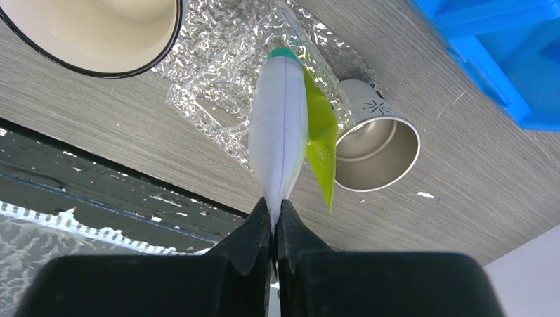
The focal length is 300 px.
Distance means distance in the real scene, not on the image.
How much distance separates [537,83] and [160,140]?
1.217 ft

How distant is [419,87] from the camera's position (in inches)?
12.34

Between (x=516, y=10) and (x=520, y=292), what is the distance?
553 mm

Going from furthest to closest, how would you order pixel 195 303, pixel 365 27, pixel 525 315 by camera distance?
1. pixel 525 315
2. pixel 365 27
3. pixel 195 303

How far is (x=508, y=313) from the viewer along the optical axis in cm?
52.5

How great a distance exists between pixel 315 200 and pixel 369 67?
18.4 cm

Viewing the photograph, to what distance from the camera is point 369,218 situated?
43.8cm

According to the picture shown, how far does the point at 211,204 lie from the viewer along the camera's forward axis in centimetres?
38.6

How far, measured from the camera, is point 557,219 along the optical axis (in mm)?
501

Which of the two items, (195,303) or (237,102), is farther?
(237,102)

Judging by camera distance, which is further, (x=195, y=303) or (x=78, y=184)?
(x=78, y=184)

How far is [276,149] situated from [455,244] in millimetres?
499

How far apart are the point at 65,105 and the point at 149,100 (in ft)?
0.249

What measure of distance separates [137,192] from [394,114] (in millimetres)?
293

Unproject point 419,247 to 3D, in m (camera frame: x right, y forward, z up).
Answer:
(0.234, 0.504, -0.150)

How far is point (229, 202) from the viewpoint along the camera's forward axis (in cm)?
38.5

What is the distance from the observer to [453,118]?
1.128ft

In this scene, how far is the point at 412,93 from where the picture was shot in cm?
31.6

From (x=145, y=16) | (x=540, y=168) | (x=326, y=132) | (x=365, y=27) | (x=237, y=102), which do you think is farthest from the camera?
(x=540, y=168)

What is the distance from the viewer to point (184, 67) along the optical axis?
0.272m

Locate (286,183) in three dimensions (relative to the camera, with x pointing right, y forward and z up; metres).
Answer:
(0.003, 0.133, -0.011)

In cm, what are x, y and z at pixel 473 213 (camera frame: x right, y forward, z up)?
(29.8, 46.1, -8.4)

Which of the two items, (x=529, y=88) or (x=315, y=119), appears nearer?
(x=315, y=119)
